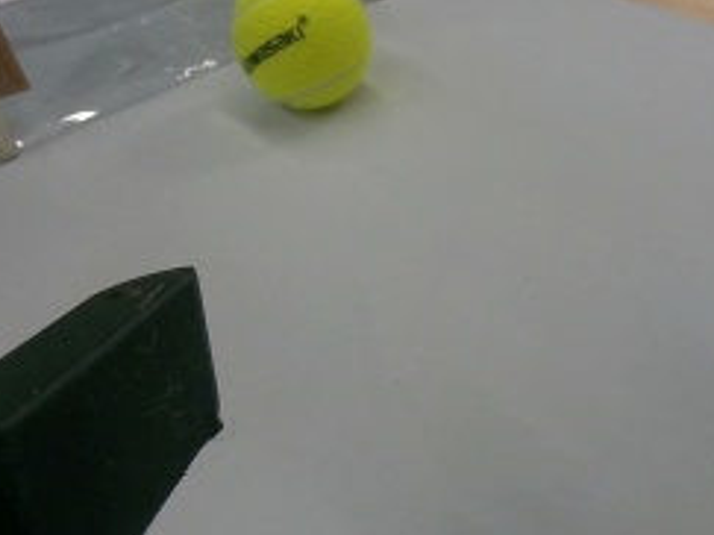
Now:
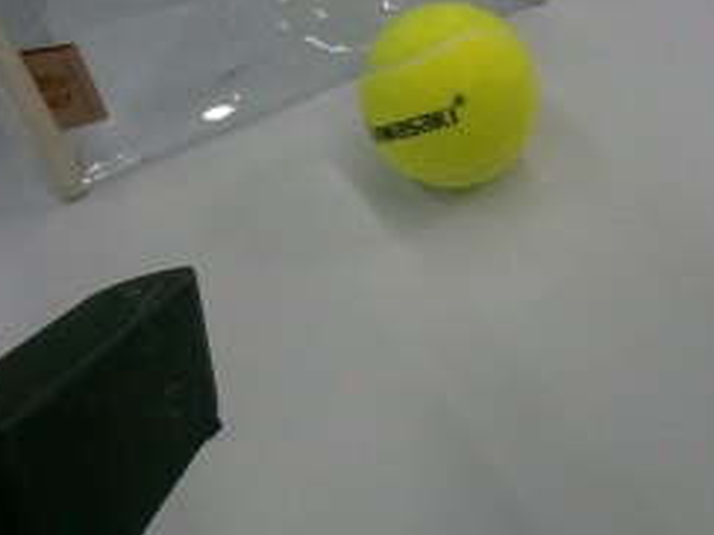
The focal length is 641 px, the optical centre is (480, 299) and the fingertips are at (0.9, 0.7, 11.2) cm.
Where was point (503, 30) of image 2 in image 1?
out of view
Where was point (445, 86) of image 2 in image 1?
[290, 11]
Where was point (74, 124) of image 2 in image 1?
[2, 94]
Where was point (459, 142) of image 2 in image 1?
[309, 54]
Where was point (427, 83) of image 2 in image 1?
[277, 11]
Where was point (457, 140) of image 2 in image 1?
[307, 52]
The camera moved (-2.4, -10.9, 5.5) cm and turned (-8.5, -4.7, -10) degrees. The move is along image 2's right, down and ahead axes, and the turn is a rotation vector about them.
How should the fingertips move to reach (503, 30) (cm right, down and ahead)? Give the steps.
Match in image 1: out of view, so can't triangulate
Estimated depth: about 22.3 cm
Right of the camera = (x - centre x) * depth / focal length = (503 - 480) * 22.3 / 641 = 0.8 cm
Down from the camera = (y - centre y) * depth / focal length = (30 - 299) * 22.3 / 641 = -9.4 cm
Offset = (right, down, depth) - fingertips = (0.8, -9.4, 22.3) - (0.9, 0.7, 11.2) = (-0.1, -10.1, 11.1) cm
Between the fingers? no
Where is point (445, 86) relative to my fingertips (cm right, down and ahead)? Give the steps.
Match in image 1: (290, 11)
Lens distortion: small
Corrected for the turn = (290, 11) rotated by (8.5, 4.7, 10) degrees = (397, -132)
Parallax in y = -132 - 86 = -218 px
Pixels from centre = -132 - 299 = -431 px
Depth = (focal length * move down - pixels from centre * move ahead) / parallax = (641 * (-10.9) - (-431) * 5.5) / (-218) = (-6986.9 - (-2370.5)) / (-218) = -4616.4 / (-218) = 21.2 cm
Right of the camera = (x - centre x) * depth / focal length = (445 - 480) * 21.2 / 641 = -1.2 cm
Down from the camera = (y - centre y) * depth / focal length = (86 - 299) * 21.2 / 641 = -7.0 cm
Offset = (right, down, depth) - fingertips = (-1.2, -7.0, 21.2) - (0.9, 0.7, 11.2) = (-2.1, -7.7, 10.0) cm
Between the fingers? no
